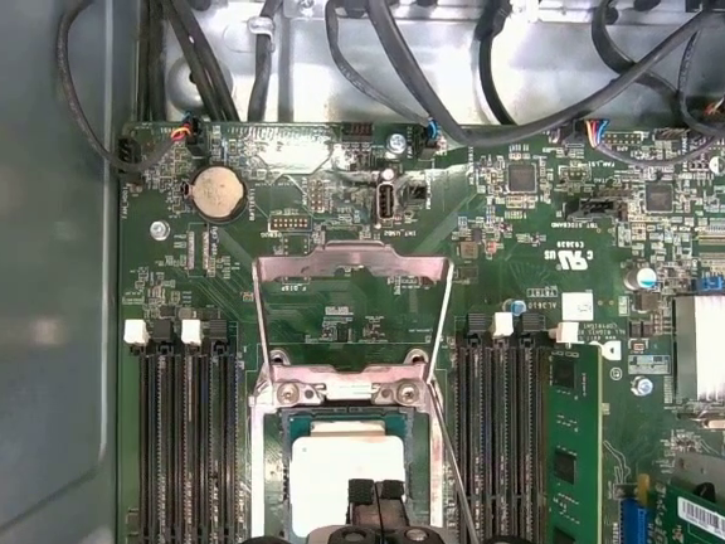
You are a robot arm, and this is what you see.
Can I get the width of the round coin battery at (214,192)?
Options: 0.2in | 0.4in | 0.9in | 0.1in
0.9in
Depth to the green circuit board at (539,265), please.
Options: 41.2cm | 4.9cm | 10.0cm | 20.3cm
20.3cm
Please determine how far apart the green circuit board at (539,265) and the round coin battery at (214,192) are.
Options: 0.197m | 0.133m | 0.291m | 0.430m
0.133m
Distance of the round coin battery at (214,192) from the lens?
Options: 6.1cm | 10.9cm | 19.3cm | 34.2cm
19.3cm
